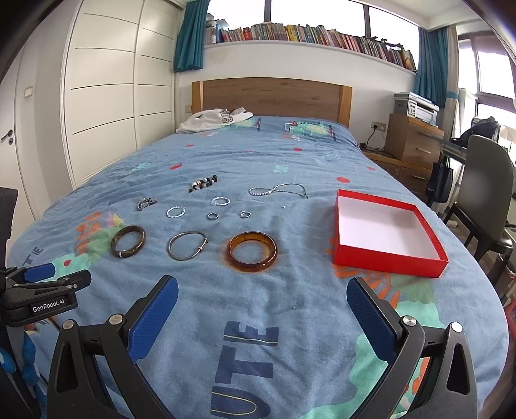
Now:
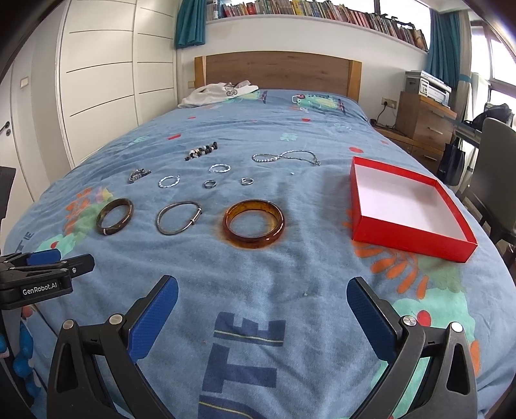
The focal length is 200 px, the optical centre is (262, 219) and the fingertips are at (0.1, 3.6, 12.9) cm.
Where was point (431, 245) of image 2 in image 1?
[403, 265]
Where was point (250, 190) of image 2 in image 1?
[248, 223]
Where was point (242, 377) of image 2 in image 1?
[246, 370]
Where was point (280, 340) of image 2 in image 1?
[275, 341]
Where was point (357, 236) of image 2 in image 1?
[337, 261]
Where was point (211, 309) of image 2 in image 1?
[220, 319]
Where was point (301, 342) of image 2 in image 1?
[291, 342]
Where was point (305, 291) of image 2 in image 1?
[294, 305]
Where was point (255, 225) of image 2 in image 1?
[253, 253]
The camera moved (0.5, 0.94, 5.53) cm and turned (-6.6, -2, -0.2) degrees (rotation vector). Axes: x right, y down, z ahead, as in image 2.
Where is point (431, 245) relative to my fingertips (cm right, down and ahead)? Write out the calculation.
In image 1: (403, 265)
Lens distortion: too large to triangulate
Depth by eye ≈ 18.2 cm
Right of the camera ≈ 21.4 cm
Down from the camera ≈ 3.2 cm
Offset = (right, down, depth) - fingertips = (21.4, 3.2, 18.2) - (0.1, 3.6, 12.9) = (21.3, -0.4, 5.3) cm
Between the fingers? no
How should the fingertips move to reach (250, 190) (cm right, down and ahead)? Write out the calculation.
In image 1: (248, 223)
Lens distortion: small
Without the rotation = (248, 223) rotated by (6.6, 2, 0.2) degrees = (255, 200)
Disparity in y = 200 - 190 = 10 px
Pixels from centre = 200 - 219 = -19 px
Depth = (focal length · move down - pixels from centre · move ahead) / disparity = (200 · 0.94 - (-19) · 5.53) / 10 = (188 - (-105.07)) / 10 = 293.07 / 10 = 29.3 cm
Right of the camera = (x - centre x) · depth / focal length = (250 - 262) · 29.3 / 200 = -1.8 cm
Down from the camera = (y - centre y) · depth / focal length = (190 - 219) · 29.3 / 200 = -4.2 cm
Offset = (right, down, depth) - fingertips = (-1.8, -4.2, 29.3) - (0.1, 3.6, 12.9) = (-1.9, -7.8, 16.4) cm
Between the fingers? no
